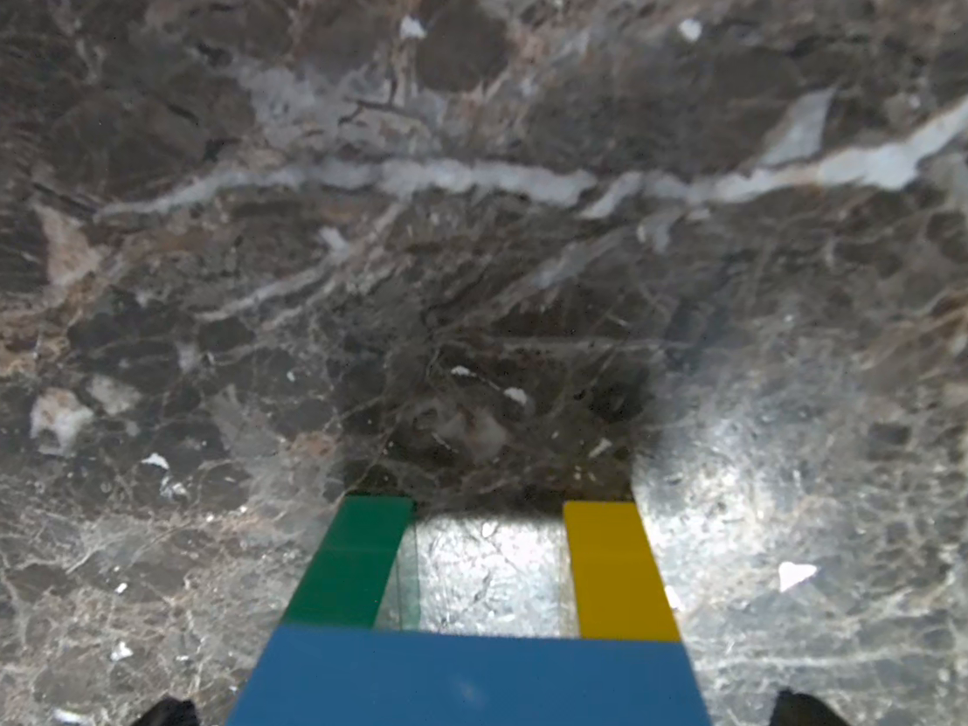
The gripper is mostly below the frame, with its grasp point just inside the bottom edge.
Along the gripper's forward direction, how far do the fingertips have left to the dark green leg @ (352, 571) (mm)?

18 mm

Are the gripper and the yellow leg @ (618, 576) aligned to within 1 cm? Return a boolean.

False

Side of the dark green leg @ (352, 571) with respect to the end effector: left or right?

Left

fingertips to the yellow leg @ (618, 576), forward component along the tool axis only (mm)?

15 mm

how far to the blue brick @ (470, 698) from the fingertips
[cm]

2.0 cm

